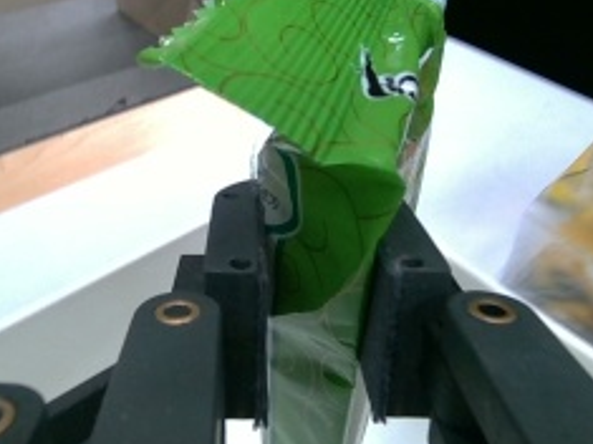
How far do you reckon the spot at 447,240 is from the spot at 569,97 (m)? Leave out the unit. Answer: 0.279
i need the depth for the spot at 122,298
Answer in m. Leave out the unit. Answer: 0.247
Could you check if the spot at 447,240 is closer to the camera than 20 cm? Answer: No.
